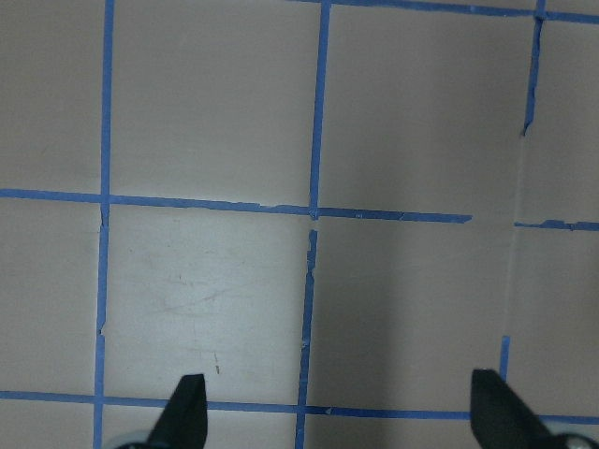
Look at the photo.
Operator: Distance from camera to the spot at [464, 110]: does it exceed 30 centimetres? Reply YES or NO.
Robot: YES
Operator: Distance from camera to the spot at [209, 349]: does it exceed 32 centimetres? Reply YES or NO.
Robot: YES
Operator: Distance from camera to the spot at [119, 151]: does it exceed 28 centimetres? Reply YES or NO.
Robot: YES
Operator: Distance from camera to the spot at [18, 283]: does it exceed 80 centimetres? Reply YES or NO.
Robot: NO
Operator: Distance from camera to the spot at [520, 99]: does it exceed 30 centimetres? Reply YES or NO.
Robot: YES
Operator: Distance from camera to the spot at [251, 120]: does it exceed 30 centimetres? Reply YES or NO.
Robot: YES
